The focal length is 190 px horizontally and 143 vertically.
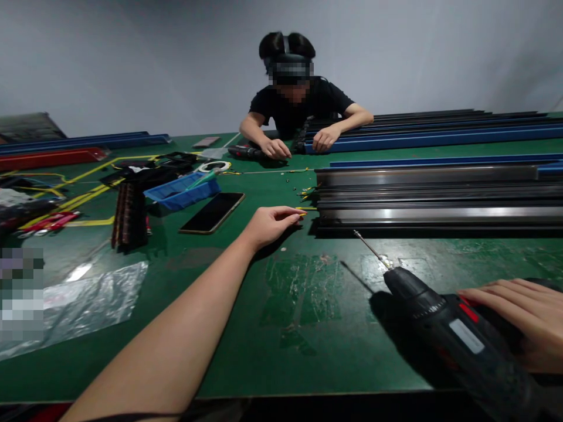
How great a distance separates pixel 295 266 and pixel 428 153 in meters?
0.667

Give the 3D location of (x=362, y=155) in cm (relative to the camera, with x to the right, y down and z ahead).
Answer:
(28.7, -26.6, 62.1)

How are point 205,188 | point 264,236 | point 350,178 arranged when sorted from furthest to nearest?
point 205,188
point 350,178
point 264,236

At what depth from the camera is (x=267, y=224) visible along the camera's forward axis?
0.335 meters

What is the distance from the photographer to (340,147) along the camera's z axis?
65.4 centimetres

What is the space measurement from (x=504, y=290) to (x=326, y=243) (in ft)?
0.817

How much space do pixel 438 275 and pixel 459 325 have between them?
11.5 centimetres

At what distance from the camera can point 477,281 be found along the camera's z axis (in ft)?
0.719

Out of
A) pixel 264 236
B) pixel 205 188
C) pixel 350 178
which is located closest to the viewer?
pixel 264 236

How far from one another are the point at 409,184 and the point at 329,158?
0.335m

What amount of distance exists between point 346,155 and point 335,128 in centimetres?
14.0

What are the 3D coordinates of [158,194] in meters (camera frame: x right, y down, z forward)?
(-0.299, -0.057, 0.566)

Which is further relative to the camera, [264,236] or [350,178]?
[350,178]

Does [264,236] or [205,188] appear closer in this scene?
[264,236]

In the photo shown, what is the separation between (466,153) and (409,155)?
0.636 feet

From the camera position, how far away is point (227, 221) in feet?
1.540

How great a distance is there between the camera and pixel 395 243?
308 mm

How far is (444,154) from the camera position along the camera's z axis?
1.762ft

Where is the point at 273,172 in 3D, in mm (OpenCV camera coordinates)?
(-20, -169, 635)

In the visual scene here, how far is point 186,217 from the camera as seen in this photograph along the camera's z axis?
20.48 inches

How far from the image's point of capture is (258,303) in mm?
293

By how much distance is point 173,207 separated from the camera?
53.4cm
